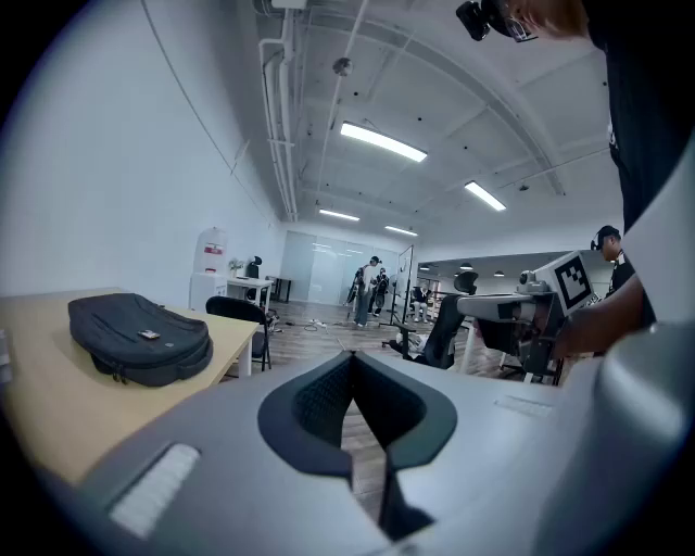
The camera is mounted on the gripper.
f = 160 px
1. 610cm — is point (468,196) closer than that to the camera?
yes
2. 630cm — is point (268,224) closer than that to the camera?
yes
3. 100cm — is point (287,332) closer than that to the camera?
no
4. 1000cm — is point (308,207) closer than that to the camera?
yes
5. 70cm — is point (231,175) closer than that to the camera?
no
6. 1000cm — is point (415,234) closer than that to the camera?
yes
